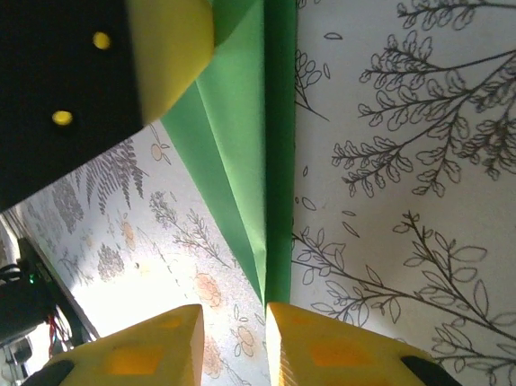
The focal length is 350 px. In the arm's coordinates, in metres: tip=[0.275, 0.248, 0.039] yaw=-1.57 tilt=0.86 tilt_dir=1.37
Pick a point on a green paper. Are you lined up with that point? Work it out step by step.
Green paper: at (237, 150)
Going straight down, the gripper lands at: (301, 280)
Offset right in the image ≈ -0.023 m
Offset up in the image ≈ 0.039 m
Image right, in the arm's axes = (cos(yaw), sin(yaw)) = (cos(-1.57), sin(-1.57)) = (0.001, -1.000)
Image up, in the arm's axes = (-sin(yaw), cos(yaw)) = (1.000, 0.001)
Move = offset right × image right + offset up × image up = -0.023 × (0.001, -1.000) + 0.039 × (1.000, 0.001) = (0.039, 0.023) m
New position = tip + move = (0.275, 0.248) + (0.039, 0.023) = (0.314, 0.271) m
Distance to move = √(0.039² + 0.023²) = 0.045 m
Lined up (within 0.02 m)? 0.045 ≥ 0.02, so no
